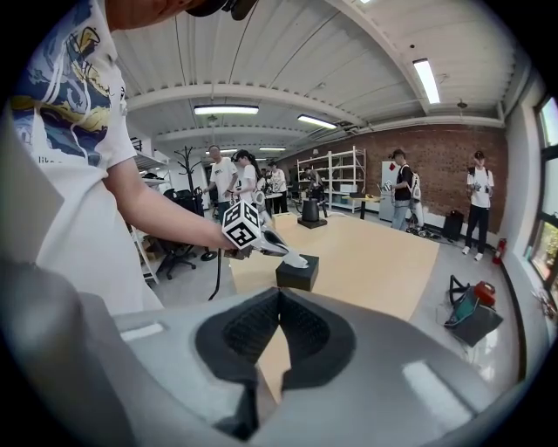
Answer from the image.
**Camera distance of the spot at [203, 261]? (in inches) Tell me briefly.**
Looking through the camera, the spot at [203, 261] is about 74.1 inches away.

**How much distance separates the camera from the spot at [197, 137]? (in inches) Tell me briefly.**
The camera sees the spot at [197, 137] at a depth of 131.6 inches.

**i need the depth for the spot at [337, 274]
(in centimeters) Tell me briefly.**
The z-distance from the camera to the spot at [337, 274] is 44.1 centimeters.

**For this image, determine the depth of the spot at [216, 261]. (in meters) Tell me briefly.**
From the viewpoint of this photo, the spot at [216, 261] is 1.888 meters away.

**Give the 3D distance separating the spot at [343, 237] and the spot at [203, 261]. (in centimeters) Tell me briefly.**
Going straight from the spot at [343, 237] to the spot at [203, 261] covers 204.6 centimeters.

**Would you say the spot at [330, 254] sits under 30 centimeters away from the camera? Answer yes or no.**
no

